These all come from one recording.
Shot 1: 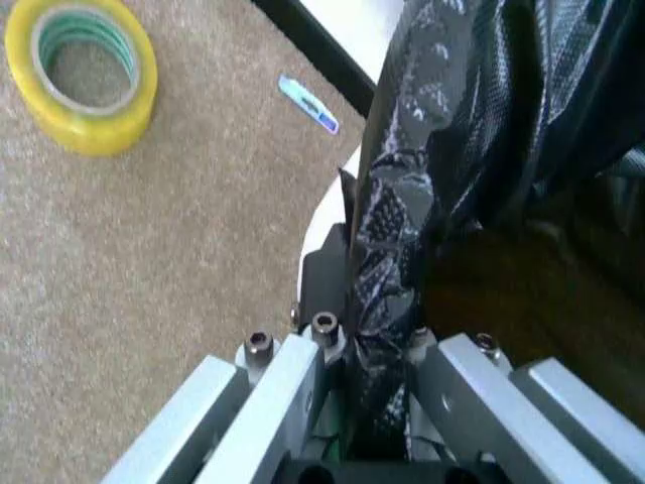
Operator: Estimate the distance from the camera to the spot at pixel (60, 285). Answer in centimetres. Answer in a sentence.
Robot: Measured from the camera, the spot at pixel (60, 285) is 31.6 centimetres away.
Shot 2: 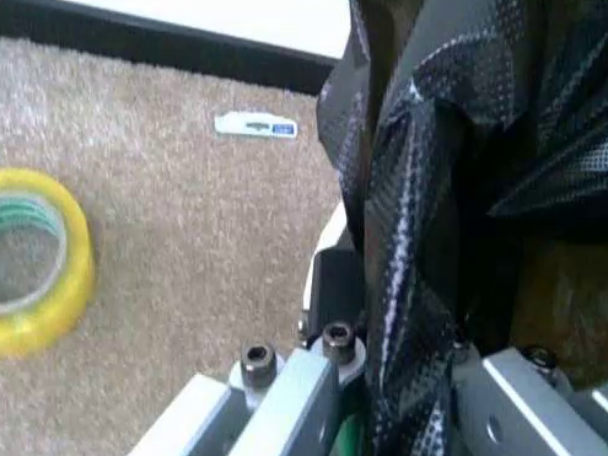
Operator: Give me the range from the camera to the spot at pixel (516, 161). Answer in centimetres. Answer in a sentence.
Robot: In camera coordinates, the spot at pixel (516, 161) has a depth of 10.5 centimetres.
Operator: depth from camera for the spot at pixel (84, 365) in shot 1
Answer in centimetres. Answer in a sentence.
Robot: The spot at pixel (84, 365) in shot 1 has a depth from the camera of 31.8 centimetres.
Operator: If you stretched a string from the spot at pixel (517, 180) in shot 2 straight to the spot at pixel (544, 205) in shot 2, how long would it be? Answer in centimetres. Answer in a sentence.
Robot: Taking depth into account, the spot at pixel (517, 180) in shot 2 and the spot at pixel (544, 205) in shot 2 are 1.0 centimetres apart.
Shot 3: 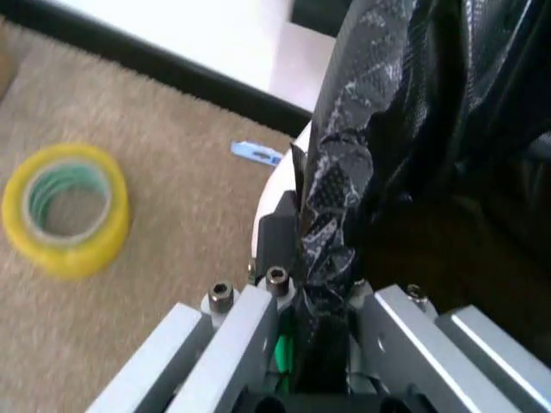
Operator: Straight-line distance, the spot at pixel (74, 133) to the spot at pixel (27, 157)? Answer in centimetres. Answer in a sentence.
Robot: In the real scene, the spot at pixel (74, 133) and the spot at pixel (27, 157) are separated by 5.8 centimetres, point to point.
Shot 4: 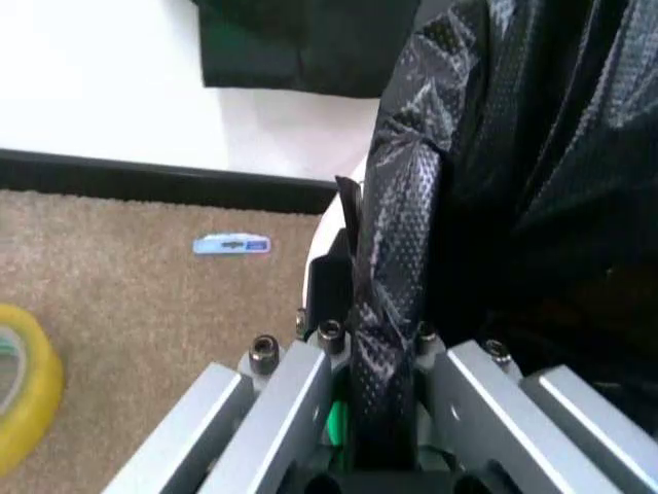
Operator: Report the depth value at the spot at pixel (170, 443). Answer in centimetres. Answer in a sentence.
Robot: From where the picture was taken, the spot at pixel (170, 443) is about 6.7 centimetres away.
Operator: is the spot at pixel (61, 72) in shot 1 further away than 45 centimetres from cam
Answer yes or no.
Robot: no
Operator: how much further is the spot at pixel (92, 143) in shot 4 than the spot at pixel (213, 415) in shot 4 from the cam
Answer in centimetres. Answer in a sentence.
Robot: The depth of the spot at pixel (92, 143) in shot 4 minus the depth of the spot at pixel (213, 415) in shot 4 comes out to 34.2 centimetres.
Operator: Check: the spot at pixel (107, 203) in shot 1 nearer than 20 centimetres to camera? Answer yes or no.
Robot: no
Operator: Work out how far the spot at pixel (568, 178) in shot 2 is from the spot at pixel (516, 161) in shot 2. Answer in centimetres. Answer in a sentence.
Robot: The spot at pixel (568, 178) in shot 2 and the spot at pixel (516, 161) in shot 2 are 1.4 centimetres apart.
